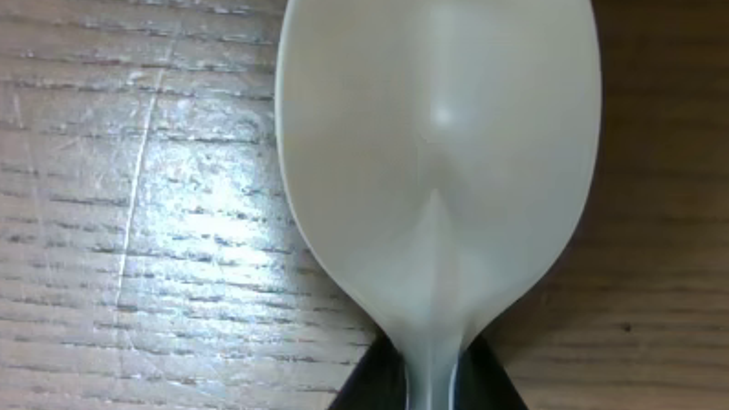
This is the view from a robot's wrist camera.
Q1. Estimate the distance that separates the point at 282,85 and the point at 343,88. (Unit: cm)
A1. 0.8

Q2. What depth would a depth sensor at the camera report for the point at 308,269? (Unit: cm)
A2. 9.3

Q3. I want to know how far the point at 343,88 is from the camera. (Unit: cm)
A3. 7.7

